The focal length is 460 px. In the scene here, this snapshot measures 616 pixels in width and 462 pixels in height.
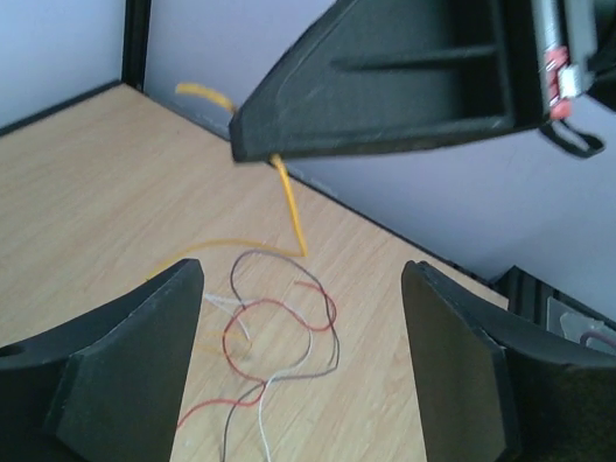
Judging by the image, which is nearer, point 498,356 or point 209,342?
point 498,356

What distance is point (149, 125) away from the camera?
69.8 centimetres

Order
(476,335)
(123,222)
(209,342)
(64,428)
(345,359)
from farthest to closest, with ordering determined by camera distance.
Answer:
1. (123,222)
2. (345,359)
3. (209,342)
4. (476,335)
5. (64,428)

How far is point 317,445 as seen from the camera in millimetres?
441

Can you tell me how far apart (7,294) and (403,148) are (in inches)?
17.98

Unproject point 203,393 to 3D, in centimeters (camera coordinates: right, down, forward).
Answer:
(-10.1, 15.7, 44.0)

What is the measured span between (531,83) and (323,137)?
6.0cm

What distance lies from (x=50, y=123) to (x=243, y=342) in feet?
1.40

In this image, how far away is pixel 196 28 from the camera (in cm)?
71.5

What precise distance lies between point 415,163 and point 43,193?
0.51 meters

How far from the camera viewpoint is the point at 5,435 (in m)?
0.06

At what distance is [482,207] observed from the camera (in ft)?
2.28

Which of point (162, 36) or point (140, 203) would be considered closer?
point (140, 203)

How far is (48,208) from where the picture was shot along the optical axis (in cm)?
53.3

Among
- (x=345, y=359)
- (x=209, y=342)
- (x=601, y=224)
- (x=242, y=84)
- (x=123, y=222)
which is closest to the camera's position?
(x=209, y=342)

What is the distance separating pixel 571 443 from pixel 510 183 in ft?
2.16

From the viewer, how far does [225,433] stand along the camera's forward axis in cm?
41.2

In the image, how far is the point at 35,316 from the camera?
0.44m

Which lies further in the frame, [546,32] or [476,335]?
[546,32]

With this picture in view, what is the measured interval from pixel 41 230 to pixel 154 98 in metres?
0.40

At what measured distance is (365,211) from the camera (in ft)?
2.56

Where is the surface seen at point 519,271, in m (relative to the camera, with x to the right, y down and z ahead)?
(0.335, 0.064, 0.726)

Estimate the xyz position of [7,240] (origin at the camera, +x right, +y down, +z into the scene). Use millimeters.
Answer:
(-327, 11, 486)
